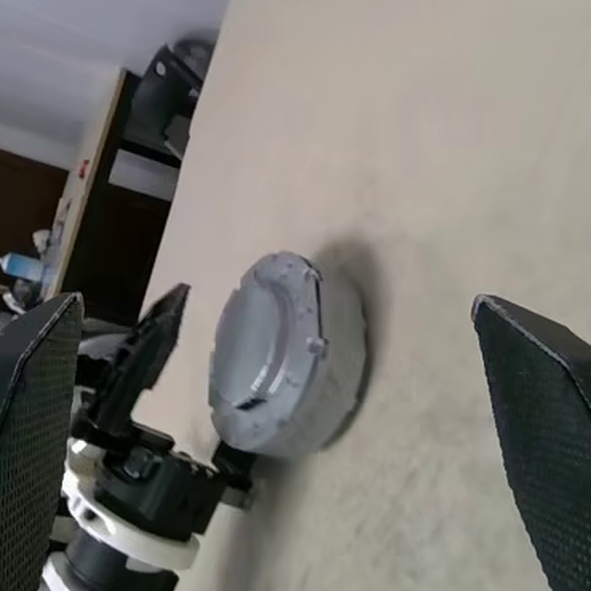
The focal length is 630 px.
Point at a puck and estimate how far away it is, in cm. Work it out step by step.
Position in the image: (286, 353)
Opposite edges: (269, 455), (308, 259)
Size in the image = √((308 − 269)² + (455 − 259)²) = 200 px
Actual size ≈ 7.8 cm
Depth = focal length × actual size ÷ size in the image = 630 × 7.8 ÷ 200 = 24.6 cm
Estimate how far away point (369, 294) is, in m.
0.244
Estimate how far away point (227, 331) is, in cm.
28.3
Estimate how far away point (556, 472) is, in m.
0.077
